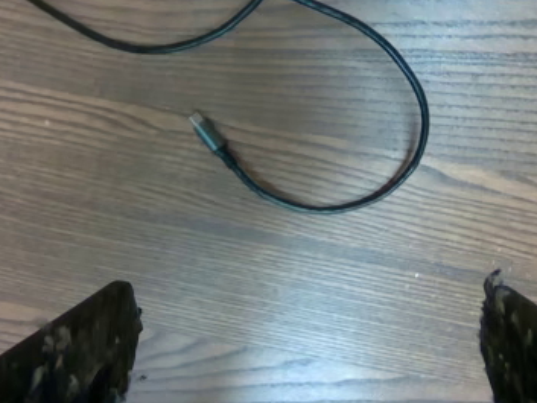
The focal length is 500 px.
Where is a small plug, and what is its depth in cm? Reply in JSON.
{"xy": [212, 139], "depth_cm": 32.4}
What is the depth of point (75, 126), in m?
0.330
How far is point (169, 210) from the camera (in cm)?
34.0
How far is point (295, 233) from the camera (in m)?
0.342
